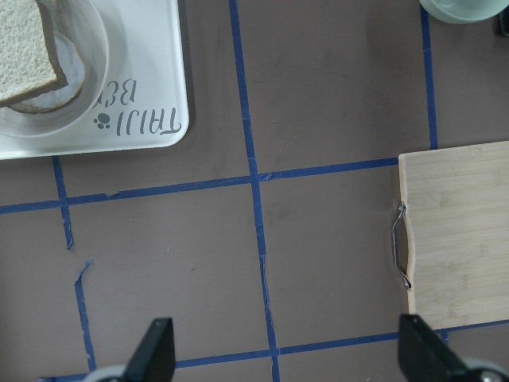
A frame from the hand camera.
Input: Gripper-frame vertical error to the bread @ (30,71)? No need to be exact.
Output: 6 inches up.
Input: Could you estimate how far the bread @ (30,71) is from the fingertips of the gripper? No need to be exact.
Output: 16 inches.
